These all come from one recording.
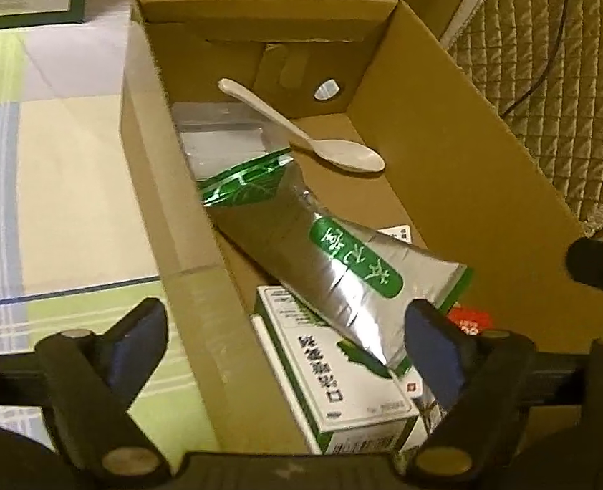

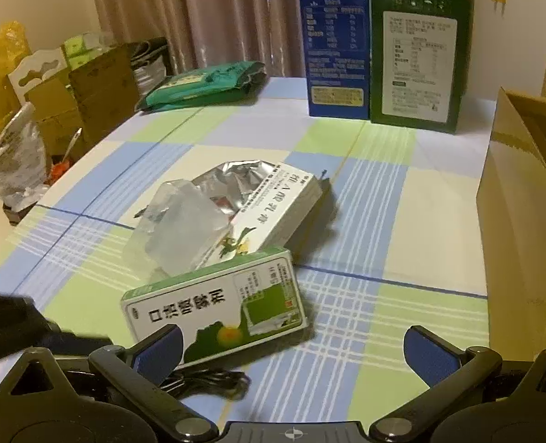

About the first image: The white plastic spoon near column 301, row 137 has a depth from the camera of 16 inches.
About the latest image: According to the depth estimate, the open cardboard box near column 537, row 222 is 6 inches from the camera.
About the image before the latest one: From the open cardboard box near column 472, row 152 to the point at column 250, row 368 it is 9 inches.
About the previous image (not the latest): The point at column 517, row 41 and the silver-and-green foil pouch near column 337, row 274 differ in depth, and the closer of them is the silver-and-green foil pouch near column 337, row 274.
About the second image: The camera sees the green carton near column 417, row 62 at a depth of 15 inches.
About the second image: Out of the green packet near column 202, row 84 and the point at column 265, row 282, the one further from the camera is the green packet near column 202, row 84.
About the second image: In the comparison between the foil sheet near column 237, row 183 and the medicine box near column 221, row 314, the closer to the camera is the medicine box.
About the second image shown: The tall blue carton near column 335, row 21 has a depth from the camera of 15 inches.
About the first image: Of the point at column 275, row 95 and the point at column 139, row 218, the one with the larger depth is the point at column 275, row 95.
